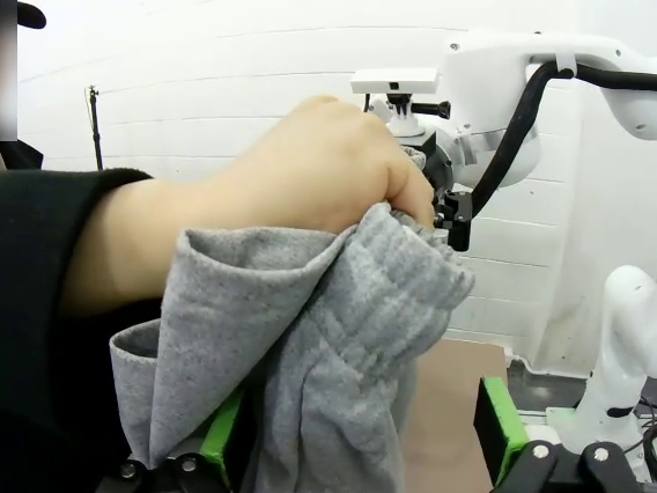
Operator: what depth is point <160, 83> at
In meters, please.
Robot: 1.90 metres.
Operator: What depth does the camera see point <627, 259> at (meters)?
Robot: 1.55 metres.
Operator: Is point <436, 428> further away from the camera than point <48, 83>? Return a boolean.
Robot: False
